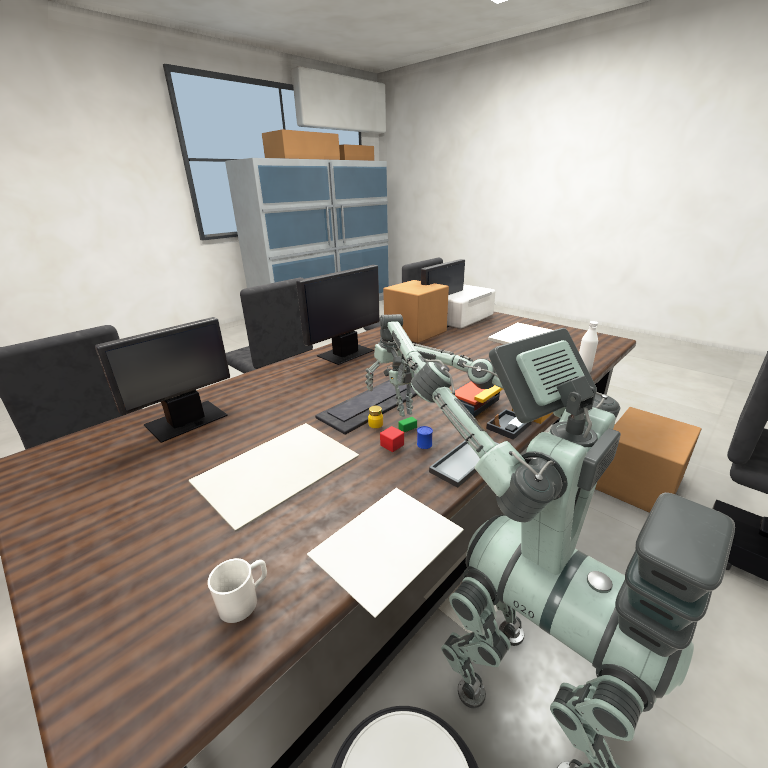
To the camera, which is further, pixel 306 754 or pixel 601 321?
pixel 601 321

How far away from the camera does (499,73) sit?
4.694 metres

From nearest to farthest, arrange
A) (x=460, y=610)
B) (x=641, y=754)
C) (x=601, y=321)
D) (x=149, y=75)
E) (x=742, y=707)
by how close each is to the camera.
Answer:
(x=460, y=610)
(x=641, y=754)
(x=742, y=707)
(x=149, y=75)
(x=601, y=321)

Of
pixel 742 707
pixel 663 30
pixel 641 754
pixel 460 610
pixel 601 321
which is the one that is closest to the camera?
pixel 460 610

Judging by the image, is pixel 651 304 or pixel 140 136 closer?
pixel 140 136

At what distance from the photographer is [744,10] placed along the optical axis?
10.758 ft

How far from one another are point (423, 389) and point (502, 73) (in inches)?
208.26

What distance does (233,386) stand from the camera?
186.6 centimetres

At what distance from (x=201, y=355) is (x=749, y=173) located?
474.5cm

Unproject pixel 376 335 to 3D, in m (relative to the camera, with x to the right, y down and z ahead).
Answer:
(-0.045, -0.293, 2.447)

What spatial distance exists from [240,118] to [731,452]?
211.09 inches

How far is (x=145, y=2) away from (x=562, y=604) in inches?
201.41

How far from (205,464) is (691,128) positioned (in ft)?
16.173

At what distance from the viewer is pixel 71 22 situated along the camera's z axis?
3473 mm

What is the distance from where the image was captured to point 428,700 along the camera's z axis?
1379 millimetres

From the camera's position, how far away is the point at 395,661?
4.903 ft

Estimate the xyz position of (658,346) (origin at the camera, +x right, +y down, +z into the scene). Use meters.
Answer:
(2.850, -0.389, 4.200)

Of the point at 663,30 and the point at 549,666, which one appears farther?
the point at 663,30

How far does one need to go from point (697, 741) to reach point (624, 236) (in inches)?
174.69

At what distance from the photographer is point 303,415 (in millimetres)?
1616

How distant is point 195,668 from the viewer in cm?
77.4

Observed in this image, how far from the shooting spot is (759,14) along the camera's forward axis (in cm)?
323.3

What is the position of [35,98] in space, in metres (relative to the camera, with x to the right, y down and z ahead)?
(-2.974, -2.436, 3.452)
